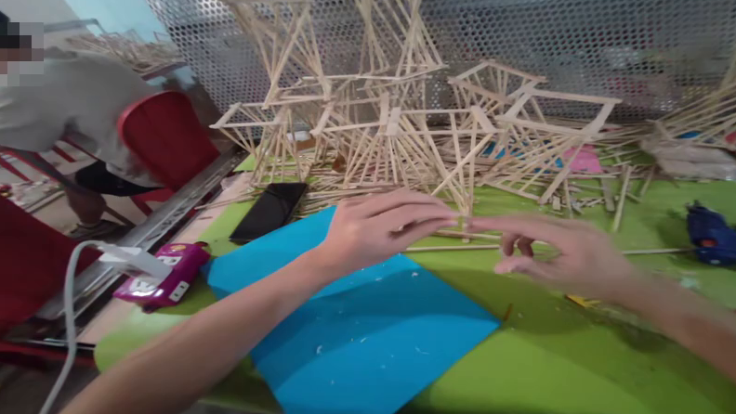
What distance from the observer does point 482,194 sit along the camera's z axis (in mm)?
445

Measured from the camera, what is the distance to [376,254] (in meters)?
0.252

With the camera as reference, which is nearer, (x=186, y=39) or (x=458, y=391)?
(x=458, y=391)

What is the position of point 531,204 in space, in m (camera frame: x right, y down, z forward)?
(0.236, -0.003, 0.413)

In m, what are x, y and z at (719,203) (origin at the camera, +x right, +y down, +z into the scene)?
(0.470, -0.006, 0.376)

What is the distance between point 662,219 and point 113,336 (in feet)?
2.242

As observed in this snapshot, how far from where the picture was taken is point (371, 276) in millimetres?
338

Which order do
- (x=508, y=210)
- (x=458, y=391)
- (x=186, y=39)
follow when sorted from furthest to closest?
(x=186, y=39) → (x=508, y=210) → (x=458, y=391)

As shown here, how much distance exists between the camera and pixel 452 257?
348 mm

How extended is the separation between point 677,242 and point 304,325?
450 mm

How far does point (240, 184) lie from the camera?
0.545 meters

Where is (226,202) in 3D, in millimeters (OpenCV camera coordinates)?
(-243, -7, 514)

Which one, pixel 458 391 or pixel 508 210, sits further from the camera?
pixel 508 210

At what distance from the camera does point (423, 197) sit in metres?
0.242

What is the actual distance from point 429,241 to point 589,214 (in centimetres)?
22.3

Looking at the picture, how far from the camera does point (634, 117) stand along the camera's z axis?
0.554 meters

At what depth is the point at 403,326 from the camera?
0.279 meters

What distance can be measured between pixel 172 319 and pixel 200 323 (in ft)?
0.387

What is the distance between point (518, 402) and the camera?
0.220 metres

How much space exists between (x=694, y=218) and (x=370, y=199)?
39.8 centimetres

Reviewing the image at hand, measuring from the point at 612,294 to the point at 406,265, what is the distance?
193 mm

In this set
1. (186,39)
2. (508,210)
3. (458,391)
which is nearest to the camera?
(458,391)
